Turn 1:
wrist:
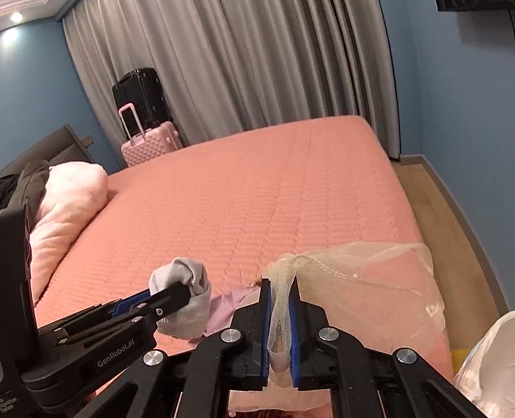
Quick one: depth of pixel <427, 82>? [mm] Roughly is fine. About 1061mm.
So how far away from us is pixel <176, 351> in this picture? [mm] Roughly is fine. Its depth is about 353mm.
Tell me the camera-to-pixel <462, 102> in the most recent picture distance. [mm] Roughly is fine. The camera is 745mm from pixel <462, 102> in the most recent picture.
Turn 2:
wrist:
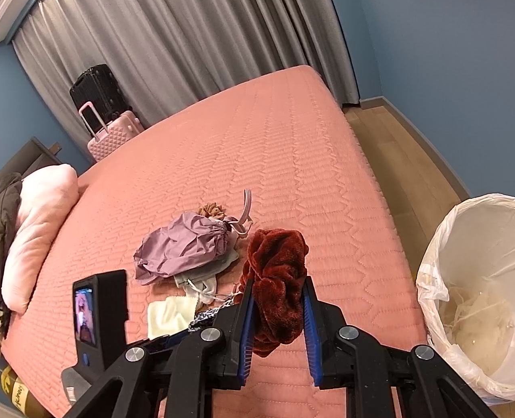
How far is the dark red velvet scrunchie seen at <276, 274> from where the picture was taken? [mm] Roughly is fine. It's about 104mm away.
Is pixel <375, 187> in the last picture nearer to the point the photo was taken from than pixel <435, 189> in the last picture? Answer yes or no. Yes
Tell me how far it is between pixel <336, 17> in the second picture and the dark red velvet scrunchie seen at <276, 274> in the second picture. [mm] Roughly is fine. Around 1683mm.
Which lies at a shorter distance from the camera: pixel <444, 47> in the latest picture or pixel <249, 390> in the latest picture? Pixel <249, 390> in the latest picture is the nearer one.
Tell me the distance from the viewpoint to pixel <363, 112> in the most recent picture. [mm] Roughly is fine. Around 1504mm.
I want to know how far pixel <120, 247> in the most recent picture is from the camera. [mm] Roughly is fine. 513mm, roughly.
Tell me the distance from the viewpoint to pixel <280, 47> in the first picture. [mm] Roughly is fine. 1336mm from the camera.
